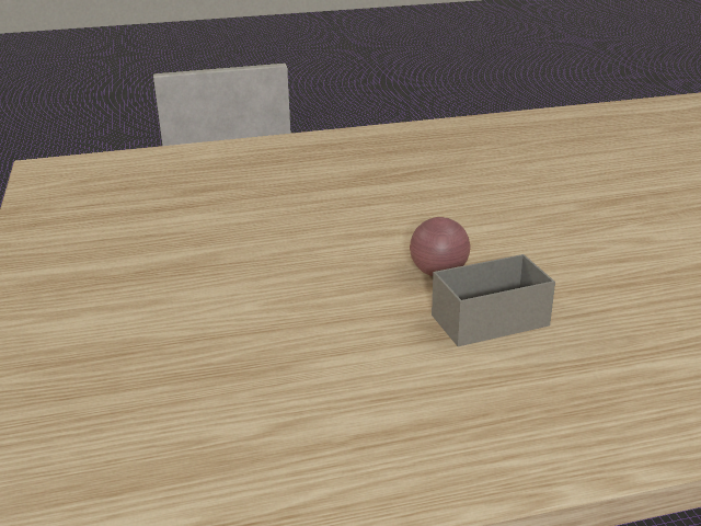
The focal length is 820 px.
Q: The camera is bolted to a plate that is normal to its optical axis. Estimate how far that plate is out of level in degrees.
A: 61
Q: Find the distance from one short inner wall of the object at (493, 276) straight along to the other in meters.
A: 0.084
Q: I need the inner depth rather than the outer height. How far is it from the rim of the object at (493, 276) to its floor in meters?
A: 0.042
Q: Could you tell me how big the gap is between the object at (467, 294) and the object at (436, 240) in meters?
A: 0.036
